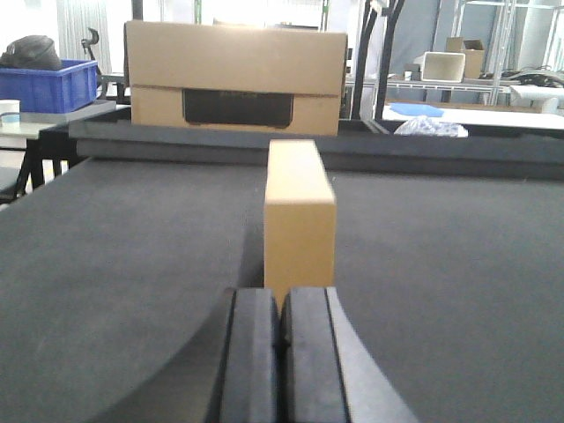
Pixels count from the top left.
Given the spot at (207, 196) and the package at pixel (300, 221), the farther one from the lens is the spot at (207, 196).
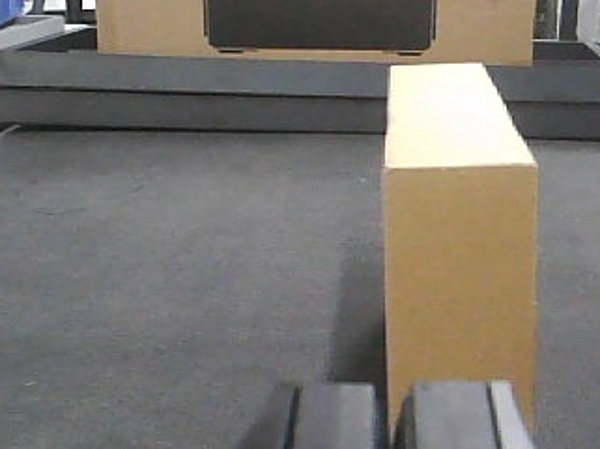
Given the spot at (391, 2) and the spot at (14, 8), the farther one from the lens is the spot at (14, 8).
